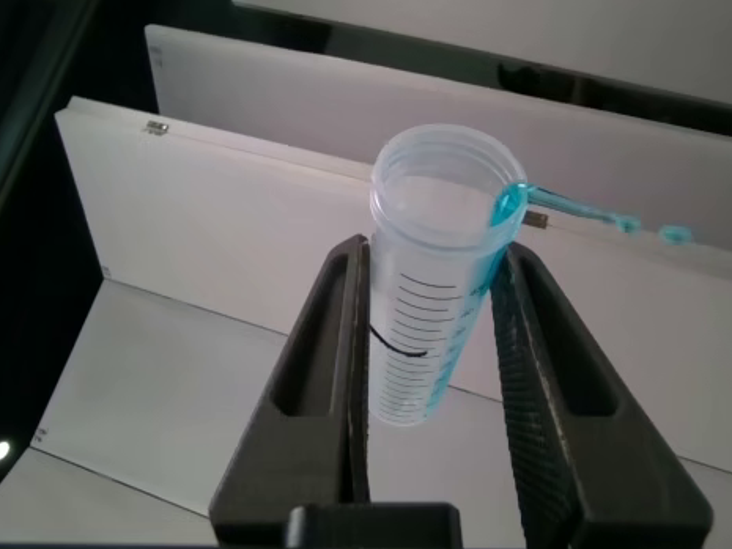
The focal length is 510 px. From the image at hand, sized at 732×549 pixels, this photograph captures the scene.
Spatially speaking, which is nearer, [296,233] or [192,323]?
[296,233]

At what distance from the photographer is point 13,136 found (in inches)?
95.58

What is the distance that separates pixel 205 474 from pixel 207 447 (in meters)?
0.05

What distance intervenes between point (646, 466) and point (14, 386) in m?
3.42

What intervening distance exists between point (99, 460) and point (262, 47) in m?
0.96

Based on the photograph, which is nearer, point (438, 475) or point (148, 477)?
point (438, 475)

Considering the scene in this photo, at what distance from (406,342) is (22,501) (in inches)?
51.39

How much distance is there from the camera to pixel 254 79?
1103mm

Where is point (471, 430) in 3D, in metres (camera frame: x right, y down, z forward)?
(0.211, 0.311, 1.009)

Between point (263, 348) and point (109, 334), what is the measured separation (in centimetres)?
38.1

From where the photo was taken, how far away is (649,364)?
0.86m

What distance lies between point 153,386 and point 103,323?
20.8 cm

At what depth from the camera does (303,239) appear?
96.0 cm

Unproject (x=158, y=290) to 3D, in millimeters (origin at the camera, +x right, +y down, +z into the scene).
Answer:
(-483, 36, 1196)

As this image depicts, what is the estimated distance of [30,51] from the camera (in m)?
2.42

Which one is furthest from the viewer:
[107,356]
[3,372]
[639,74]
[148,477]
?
[3,372]

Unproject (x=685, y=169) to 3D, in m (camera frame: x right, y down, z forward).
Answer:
(0.590, -0.195, 0.917)

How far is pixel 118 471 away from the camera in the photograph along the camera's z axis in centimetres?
110.3

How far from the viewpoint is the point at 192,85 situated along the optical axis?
1163mm

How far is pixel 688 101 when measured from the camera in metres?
1.28

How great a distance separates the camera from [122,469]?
1.10 m

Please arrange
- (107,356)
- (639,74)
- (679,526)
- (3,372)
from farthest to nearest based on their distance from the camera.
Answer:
1. (3,372)
2. (639,74)
3. (107,356)
4. (679,526)
